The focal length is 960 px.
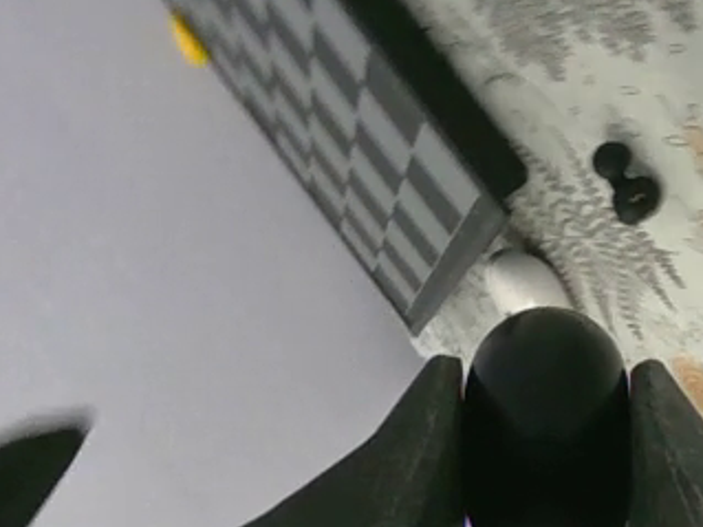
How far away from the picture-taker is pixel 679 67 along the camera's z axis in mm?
234

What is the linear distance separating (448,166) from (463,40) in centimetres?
5.4

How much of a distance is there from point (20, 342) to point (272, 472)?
0.733ft

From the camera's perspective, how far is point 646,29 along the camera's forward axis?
238mm

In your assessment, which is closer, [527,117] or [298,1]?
[527,117]

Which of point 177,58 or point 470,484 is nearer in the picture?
point 470,484

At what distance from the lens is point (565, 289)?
0.40 metres

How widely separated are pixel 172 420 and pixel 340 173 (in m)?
0.34

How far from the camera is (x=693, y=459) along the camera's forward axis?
9.3 centimetres

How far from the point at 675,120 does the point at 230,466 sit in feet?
2.12

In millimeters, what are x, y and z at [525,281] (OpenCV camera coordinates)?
(74, 7, 400)

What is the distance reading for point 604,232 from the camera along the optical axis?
1.103 ft

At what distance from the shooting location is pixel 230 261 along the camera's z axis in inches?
31.73

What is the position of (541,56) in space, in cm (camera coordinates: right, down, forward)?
(6.1, -6.6, 30.0)

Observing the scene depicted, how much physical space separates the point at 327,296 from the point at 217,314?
0.297ft

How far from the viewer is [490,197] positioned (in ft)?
1.17

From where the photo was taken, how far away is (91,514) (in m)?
0.80

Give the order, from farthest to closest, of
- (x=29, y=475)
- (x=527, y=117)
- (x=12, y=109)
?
(x=12, y=109), (x=527, y=117), (x=29, y=475)

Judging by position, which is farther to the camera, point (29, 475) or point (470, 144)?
point (470, 144)

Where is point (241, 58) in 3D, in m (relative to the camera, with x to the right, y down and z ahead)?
(-0.062, -0.122, 0.591)

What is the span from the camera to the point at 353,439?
0.86 metres

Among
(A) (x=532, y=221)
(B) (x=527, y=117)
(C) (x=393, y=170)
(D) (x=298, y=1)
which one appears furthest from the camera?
(C) (x=393, y=170)

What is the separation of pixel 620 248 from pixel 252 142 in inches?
19.76
